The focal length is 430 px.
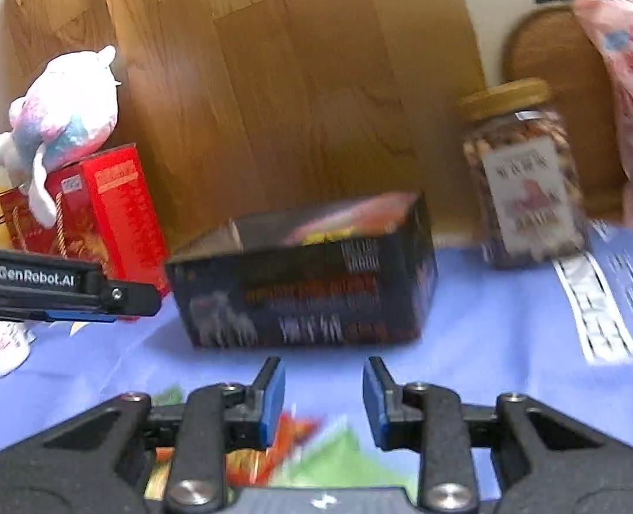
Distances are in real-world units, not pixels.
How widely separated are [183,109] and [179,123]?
0.019m

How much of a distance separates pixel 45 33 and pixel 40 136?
244mm

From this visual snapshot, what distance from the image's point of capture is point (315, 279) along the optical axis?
0.293 metres

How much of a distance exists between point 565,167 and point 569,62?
12.9cm

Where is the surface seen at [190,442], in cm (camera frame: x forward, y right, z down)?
(7.1, -2.3, 3.3)

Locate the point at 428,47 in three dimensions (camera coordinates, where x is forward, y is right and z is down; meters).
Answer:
(0.377, 0.108, -0.204)

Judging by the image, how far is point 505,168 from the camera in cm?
32.2

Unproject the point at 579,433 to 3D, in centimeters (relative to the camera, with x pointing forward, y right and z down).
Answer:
(6.7, 5.0, 3.3)

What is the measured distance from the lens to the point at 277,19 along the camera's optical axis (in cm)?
40.5

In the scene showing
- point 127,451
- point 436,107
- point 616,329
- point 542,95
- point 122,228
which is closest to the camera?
point 127,451

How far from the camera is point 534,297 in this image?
28.5 cm

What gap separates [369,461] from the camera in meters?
0.175

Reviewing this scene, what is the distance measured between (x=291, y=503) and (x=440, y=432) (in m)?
0.034

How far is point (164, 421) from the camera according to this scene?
0.085 metres

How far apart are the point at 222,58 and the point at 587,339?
0.441 m

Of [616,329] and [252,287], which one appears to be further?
[252,287]

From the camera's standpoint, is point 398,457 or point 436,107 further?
point 436,107

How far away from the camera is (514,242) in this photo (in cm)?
33.8

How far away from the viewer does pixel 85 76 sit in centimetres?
42.1

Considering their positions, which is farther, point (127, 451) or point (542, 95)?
point (542, 95)

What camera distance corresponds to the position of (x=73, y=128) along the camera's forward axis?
0.412 meters

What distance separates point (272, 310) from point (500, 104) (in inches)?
9.50

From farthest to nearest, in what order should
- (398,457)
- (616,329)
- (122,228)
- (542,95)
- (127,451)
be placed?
(122,228)
(542,95)
(616,329)
(398,457)
(127,451)
